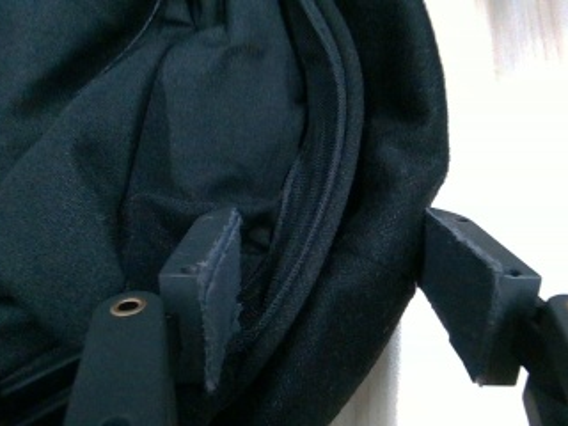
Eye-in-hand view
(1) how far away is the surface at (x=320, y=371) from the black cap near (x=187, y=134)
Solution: They're about 63 mm apart.
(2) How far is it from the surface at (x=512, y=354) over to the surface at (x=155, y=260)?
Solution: Roughly 72 mm in a straight line.
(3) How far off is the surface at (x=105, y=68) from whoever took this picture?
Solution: It's about 94 mm away.
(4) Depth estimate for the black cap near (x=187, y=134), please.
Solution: It's 92 mm away.
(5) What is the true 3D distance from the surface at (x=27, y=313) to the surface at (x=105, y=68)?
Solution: They're about 58 mm apart.
